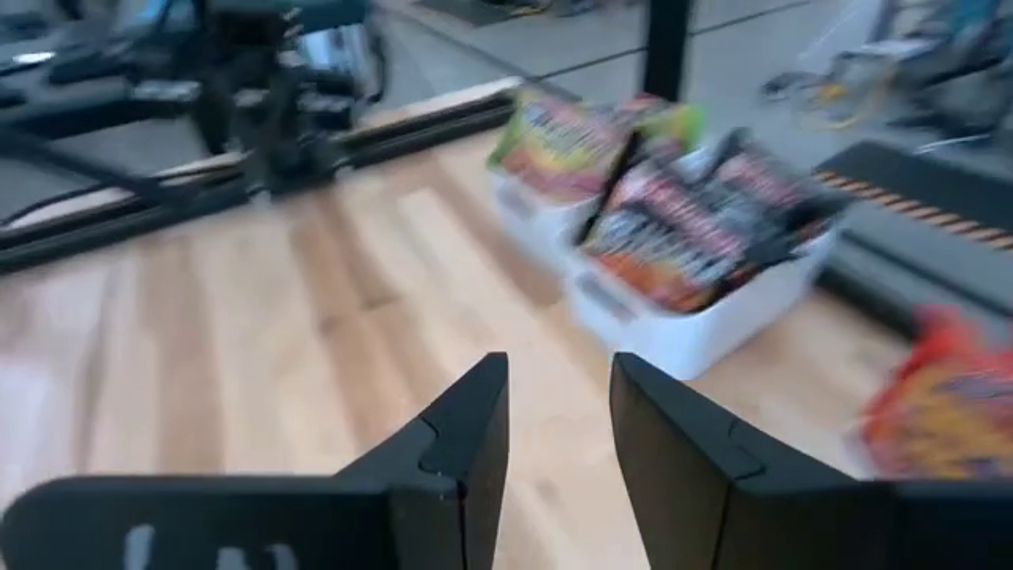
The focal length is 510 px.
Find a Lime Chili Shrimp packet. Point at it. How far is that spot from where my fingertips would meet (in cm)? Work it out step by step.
Where the fingertips would meet: at (563, 374), depth ≈ 10.9 cm
Lime Chili Shrimp packet: at (684, 238), depth ≈ 36.3 cm
Ahead = object depth − fingertip depth = 36.3 − 10.9 = 25.4 cm
Right of the fingertips ≈ 11.1 cm
Down from the fingertips ≈ -5.3 cm
Straight-line distance = √(ahead² + right² + down²) = √(25.4² + 11.1² + (-5.3)²) = 28.2 cm
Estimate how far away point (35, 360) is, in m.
0.46
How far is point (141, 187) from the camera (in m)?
0.58
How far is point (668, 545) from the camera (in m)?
0.07
